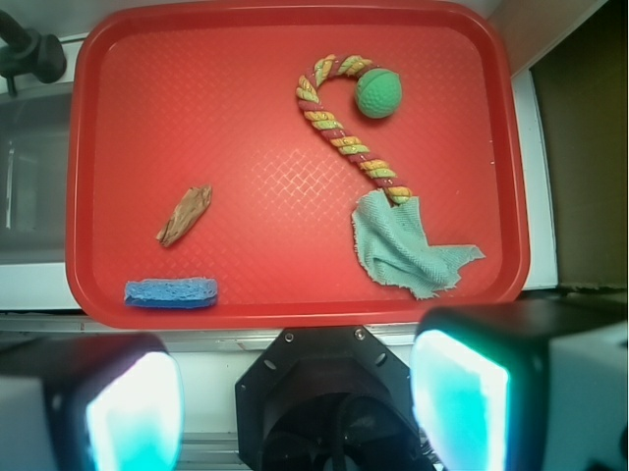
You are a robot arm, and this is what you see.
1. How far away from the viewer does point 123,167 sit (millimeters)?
296
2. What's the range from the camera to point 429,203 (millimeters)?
296
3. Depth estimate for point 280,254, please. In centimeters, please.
29.1
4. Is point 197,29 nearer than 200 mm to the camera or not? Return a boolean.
False
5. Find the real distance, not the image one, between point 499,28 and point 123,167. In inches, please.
15.5
